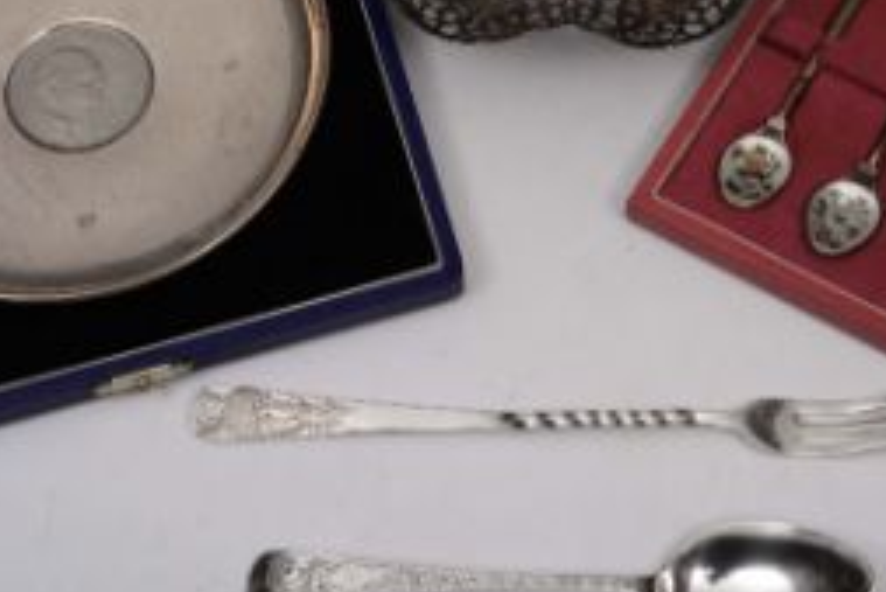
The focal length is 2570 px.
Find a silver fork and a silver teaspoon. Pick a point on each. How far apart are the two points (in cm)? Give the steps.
Silver fork: at (488, 422), depth ≈ 63.9 cm
Silver teaspoon: at (684, 586), depth ≈ 61.9 cm
Difference in the image plane ≈ 6.1 cm
Depth difference = 63.9 - 61.9 = 2.0 cm
Total distance = √(difference in the image plane² + depth difference²) = √(6.1² + 2.0²) = 6.4 cm
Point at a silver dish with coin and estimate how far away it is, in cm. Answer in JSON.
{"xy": [64, 75], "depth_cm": 66.6}
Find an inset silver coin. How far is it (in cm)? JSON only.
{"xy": [78, 85], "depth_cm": 66.5}
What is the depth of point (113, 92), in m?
0.664
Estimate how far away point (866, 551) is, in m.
0.628
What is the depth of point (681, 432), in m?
0.641
